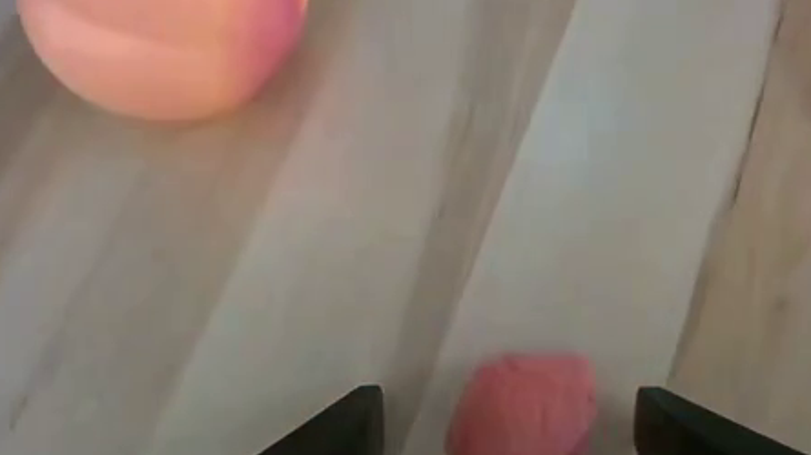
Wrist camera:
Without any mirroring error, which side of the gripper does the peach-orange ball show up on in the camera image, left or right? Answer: left
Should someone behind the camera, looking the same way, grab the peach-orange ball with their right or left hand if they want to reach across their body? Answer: right
